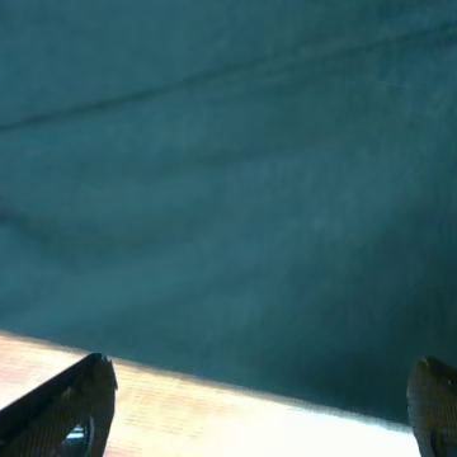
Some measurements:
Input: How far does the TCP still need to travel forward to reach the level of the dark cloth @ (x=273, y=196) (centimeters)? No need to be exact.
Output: About 10 centimetres
